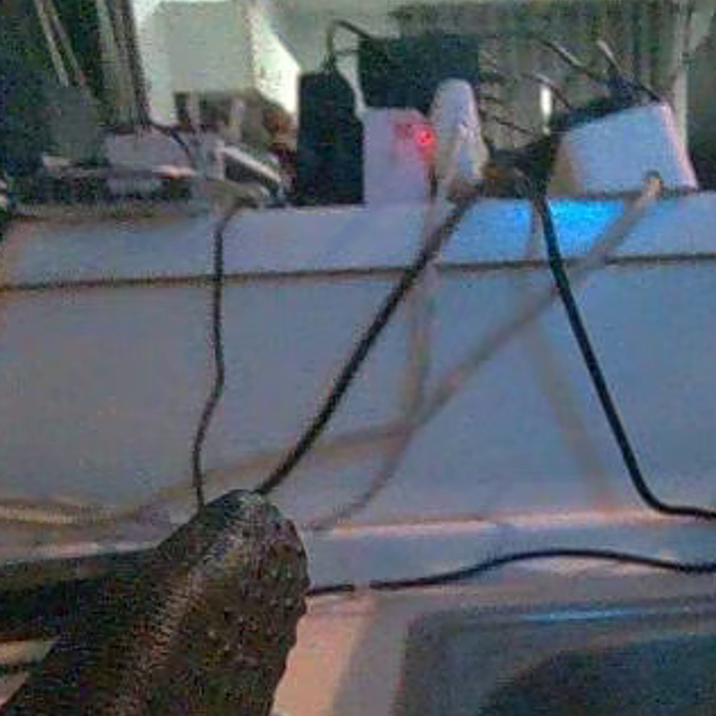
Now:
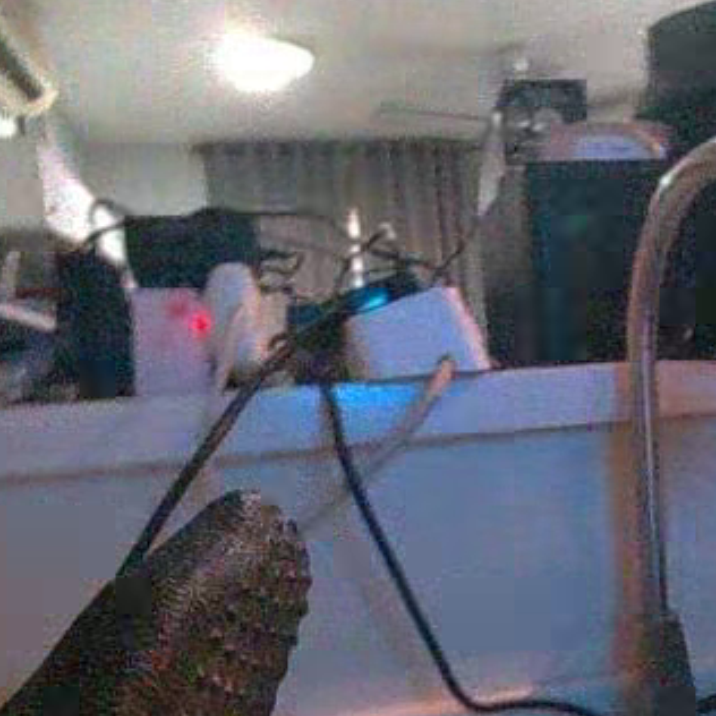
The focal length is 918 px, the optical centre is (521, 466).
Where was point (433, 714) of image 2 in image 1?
[620, 521]
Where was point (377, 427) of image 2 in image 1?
[585, 239]
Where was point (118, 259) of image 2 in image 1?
[352, 82]
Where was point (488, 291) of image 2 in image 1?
[695, 126]
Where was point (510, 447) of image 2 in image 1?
[710, 270]
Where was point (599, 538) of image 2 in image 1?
out of view
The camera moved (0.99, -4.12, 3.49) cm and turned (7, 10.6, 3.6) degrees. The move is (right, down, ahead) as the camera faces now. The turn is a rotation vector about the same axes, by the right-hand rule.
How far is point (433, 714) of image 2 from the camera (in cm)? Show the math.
In image 1: (620, 521)
Lens distortion: small
Without the rotation = (620, 521) rotated by (-7, -10.6, -3.6) degrees = (457, 634)
Parallax in y = 634 − 714 = -80 px
Pixels from centre = 634 − 466 = 168 px
Depth = (focal length × move down − pixels from centre × move ahead) / parallax = (918 × (-4.12) − 168 × 3.49) / (-80) = (-3782.16 − 586.32) / (-80) = -4368.48 / (-80) = 54.6 cm
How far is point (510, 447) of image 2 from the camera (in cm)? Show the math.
In image 1: (710, 270)
Lens distortion: small
Without the rotation = (710, 270) rotated by (-7, -10.6, -3.6) degrees = (527, 382)
Parallax in y = 382 − 447 = -65 px
Pixels from centre = 382 − 466 = -84 px
Depth = (focal length × move down − pixels from centre × move ahead) / parallax = (918 × (-4.12) − (-84) × 3.49) / (-65) = (-3782.16 − (-293.16)) / (-65) = -3489 / (-65) = 53.7 cm
